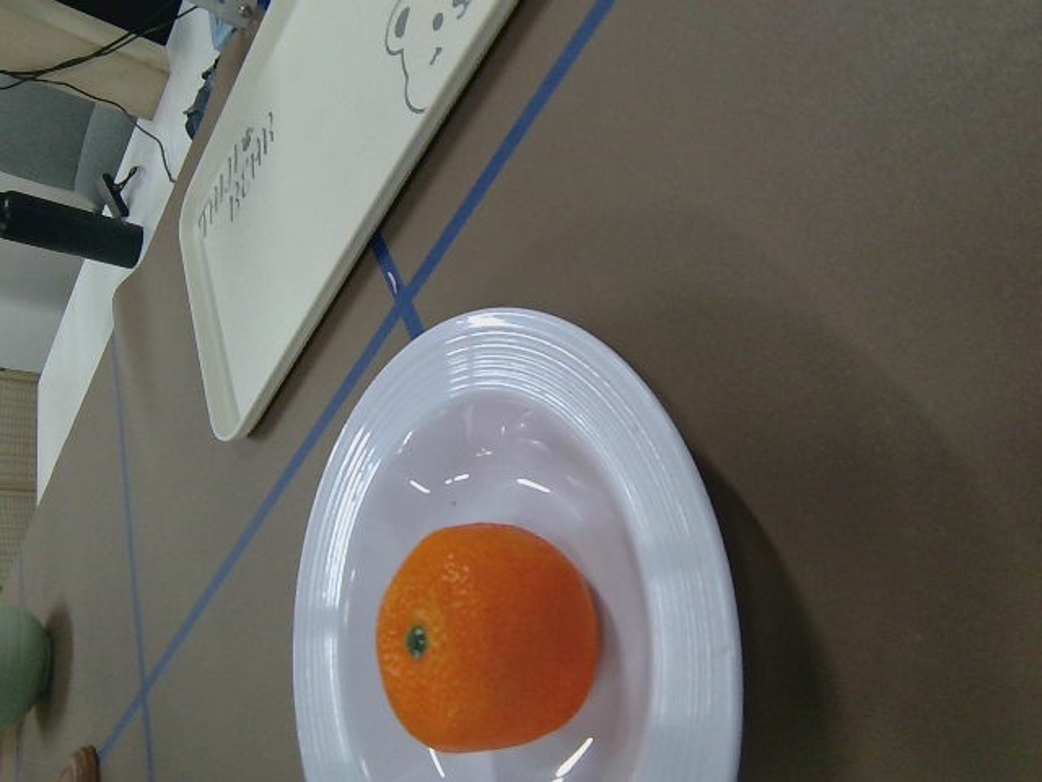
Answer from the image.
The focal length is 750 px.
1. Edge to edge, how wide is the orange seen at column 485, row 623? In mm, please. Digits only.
69
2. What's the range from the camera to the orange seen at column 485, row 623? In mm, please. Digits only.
212
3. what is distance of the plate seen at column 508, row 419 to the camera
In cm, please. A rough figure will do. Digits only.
26
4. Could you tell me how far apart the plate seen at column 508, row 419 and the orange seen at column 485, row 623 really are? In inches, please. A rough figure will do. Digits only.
3
